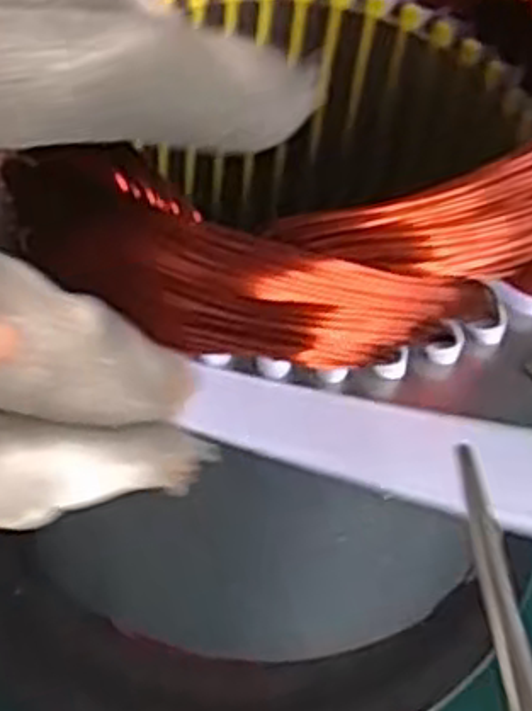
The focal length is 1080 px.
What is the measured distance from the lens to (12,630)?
304 millimetres

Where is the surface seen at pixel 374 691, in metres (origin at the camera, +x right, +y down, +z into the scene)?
(0.029, 0.092, 0.299)

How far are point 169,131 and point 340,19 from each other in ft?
0.420

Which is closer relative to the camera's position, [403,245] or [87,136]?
[87,136]

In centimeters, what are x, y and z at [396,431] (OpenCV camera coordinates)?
(2.3, 1.3, 19.2)

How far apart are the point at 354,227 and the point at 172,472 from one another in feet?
0.167

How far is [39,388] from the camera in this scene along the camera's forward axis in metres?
0.165

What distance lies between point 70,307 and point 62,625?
0.164 metres

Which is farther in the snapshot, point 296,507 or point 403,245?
point 296,507

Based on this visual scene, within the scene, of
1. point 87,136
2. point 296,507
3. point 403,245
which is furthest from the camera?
point 296,507

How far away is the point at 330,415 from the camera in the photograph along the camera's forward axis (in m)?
0.194

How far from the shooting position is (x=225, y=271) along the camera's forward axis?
18.1 cm

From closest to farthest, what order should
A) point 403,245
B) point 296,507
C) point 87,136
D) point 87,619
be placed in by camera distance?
1. point 87,136
2. point 403,245
3. point 296,507
4. point 87,619

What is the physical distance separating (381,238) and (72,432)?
0.060m

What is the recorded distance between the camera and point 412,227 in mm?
180

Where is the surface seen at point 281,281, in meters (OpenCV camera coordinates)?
(0.002, -0.012, 0.181)

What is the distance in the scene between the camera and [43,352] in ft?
0.529

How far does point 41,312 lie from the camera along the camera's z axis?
0.527 feet

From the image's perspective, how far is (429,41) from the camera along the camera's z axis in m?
0.264

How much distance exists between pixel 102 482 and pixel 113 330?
0.026 m

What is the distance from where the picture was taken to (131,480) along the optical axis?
0.181 m

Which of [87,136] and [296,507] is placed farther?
[296,507]

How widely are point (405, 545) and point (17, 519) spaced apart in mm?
85
